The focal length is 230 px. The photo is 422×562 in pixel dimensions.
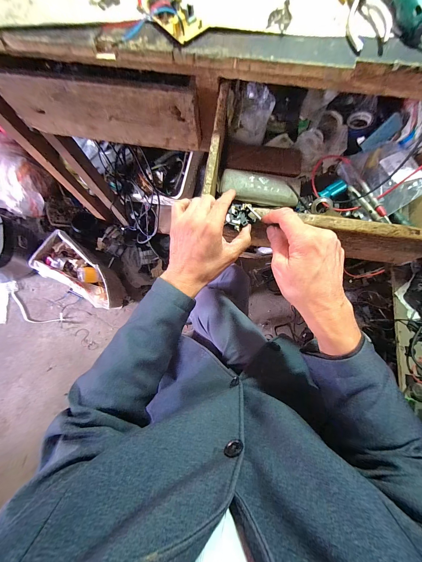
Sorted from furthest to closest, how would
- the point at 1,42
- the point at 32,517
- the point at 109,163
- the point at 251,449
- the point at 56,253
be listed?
the point at 56,253 → the point at 109,163 → the point at 1,42 → the point at 251,449 → the point at 32,517

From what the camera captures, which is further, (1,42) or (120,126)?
(120,126)

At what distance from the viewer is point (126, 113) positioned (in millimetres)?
450

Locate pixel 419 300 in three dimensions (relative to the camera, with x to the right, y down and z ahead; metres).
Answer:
(0.543, 0.052, 0.594)

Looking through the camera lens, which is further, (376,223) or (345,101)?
(345,101)

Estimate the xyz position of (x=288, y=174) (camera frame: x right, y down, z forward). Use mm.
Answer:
(153, -209, 445)

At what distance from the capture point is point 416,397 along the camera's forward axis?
537 mm

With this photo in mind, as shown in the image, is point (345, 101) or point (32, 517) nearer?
point (32, 517)

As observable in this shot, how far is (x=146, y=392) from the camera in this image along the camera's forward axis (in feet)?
1.037

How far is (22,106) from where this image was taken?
18.76 inches

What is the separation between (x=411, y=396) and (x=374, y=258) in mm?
376

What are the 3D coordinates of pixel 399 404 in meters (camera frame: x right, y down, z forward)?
(0.224, 0.146, 0.270)

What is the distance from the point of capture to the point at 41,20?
0.330 metres

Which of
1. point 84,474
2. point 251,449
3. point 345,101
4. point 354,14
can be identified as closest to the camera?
point 84,474

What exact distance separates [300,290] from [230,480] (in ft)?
0.645

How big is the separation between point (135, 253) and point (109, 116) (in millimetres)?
647

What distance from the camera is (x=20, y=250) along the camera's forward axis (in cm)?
101.3

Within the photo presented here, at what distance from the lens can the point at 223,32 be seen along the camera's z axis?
12.43 inches

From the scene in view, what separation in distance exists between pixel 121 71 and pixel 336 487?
0.712 metres

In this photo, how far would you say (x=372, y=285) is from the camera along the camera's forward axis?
2.720 feet

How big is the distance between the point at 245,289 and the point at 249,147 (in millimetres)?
329

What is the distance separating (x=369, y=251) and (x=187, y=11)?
0.452 meters

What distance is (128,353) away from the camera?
296 mm
